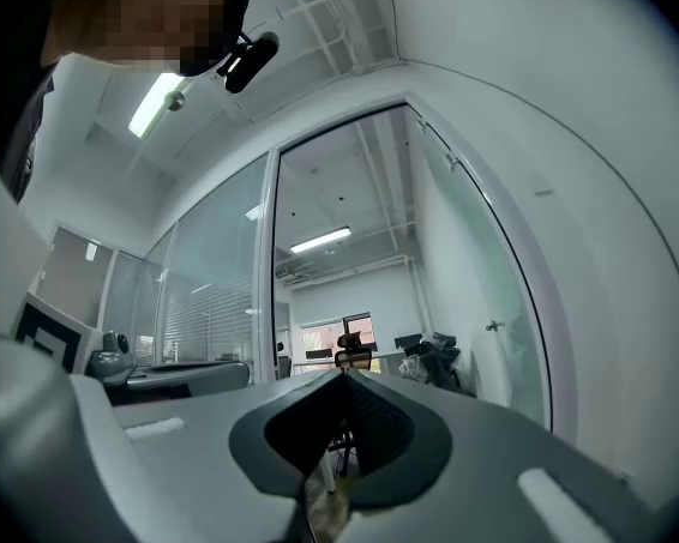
The z-distance from the camera to point (396, 132) is 2.34 m.
The z-distance from the camera to point (372, 195) is 3.53 m.
The z-distance from the camera to point (377, 314) is 4.63 m.
The z-distance from the camera to point (402, 161) is 2.82 m.
The z-distance from the camera to point (412, 370) is 2.20 m.
The z-distance from the camera to point (385, 300) is 4.67 m.
The real-world distance between point (372, 195) and point (377, 314) is approximately 2.92 m.
Point (364, 314) lies at roughly 4.81 m from the camera.
